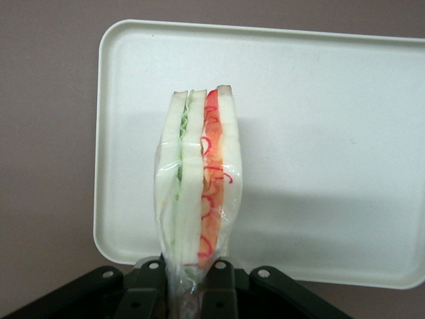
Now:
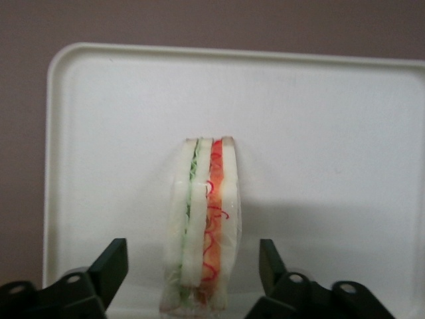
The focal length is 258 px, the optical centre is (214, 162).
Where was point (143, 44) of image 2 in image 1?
[182, 20]
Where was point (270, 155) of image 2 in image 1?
[292, 125]
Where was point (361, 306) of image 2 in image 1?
on the gripper
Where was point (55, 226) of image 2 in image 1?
[102, 181]
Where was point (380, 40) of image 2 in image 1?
[404, 18]
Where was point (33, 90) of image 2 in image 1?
[84, 62]
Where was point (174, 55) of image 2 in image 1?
[209, 31]
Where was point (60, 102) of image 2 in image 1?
[107, 73]
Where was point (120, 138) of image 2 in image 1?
[159, 106]
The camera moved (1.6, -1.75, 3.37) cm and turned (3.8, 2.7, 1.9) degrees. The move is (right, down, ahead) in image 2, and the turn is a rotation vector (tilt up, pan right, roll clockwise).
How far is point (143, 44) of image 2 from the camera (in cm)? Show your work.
Match in image 1: (182, 20)
Lens distortion: small
With the camera's turn undone = (182, 20) rotated by (-3.8, -2.7, -1.9) degrees = (167, 42)
Shift in x = 167 - 143 = 24 px
Pixels from centre = 167 - 214 = -47 px
Depth = (focal length * move right - pixels from centre * move ahead) / shift = (258 * 1.6 - (-47) * 3.37) / 24 = (412.8 - (-158.39)) / 24 = 571.19 / 24 = 23.8 cm
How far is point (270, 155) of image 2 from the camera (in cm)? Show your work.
Match in image 1: (292, 125)
Lens distortion: small
With the camera's turn undone = (292, 125) rotated by (-3.8, -2.7, -1.9) degrees = (277, 140)
Shift in y = 140 - 155 = -15 px
Pixels from centre = 140 - 162 = -22 px
Depth = (focal length * move down - pixels from centre * move ahead) / shift = (258 * (-1.75) - (-22) * 3.37) / (-15) = (-451.5 - (-74.14)) / (-15) = -377.36 / (-15) = 25.2 cm
